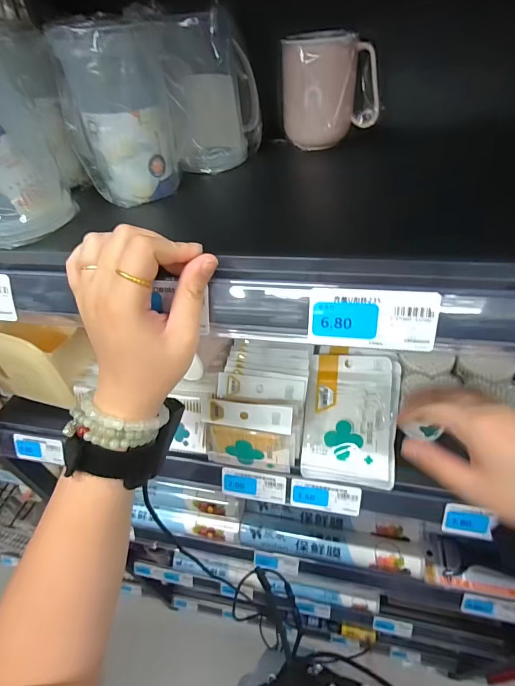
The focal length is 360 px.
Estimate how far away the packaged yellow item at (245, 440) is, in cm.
42.0
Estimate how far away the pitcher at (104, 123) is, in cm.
33.2
